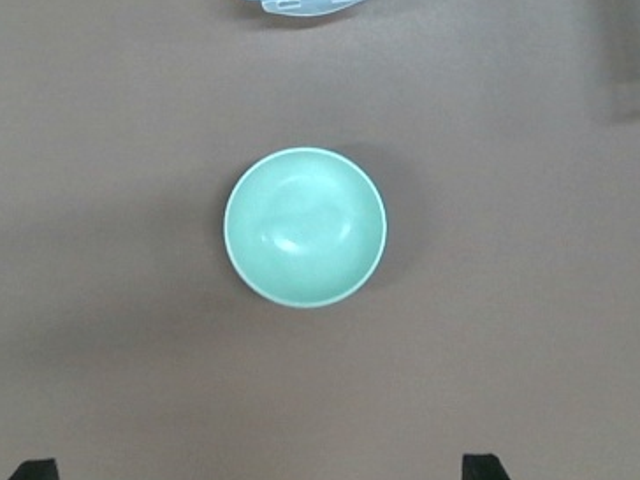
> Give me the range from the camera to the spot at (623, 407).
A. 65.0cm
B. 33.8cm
A. 65.0cm
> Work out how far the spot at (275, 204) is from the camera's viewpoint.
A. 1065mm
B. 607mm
B. 607mm
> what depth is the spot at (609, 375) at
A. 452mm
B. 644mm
B. 644mm
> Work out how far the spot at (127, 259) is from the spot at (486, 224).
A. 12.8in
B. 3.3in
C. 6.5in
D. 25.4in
A. 12.8in
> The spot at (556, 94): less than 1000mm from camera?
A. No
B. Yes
B. Yes
